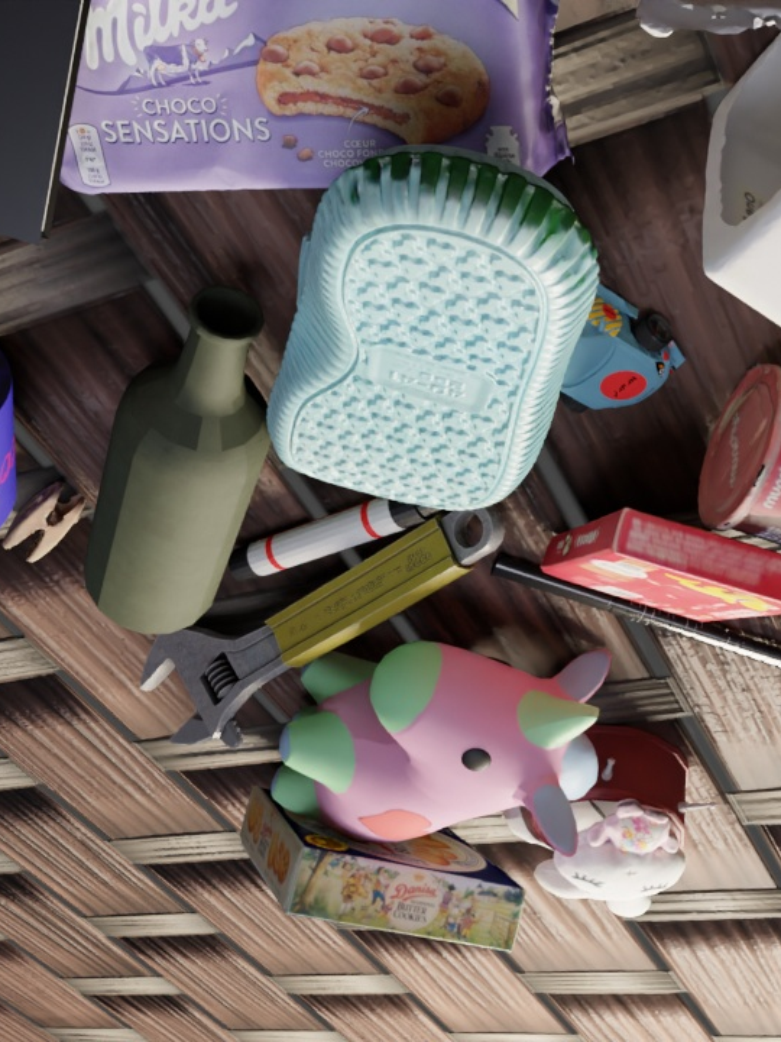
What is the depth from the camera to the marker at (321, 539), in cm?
67.8
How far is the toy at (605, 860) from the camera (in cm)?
76.6
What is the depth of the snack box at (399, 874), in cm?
83.0
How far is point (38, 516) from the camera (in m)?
0.712
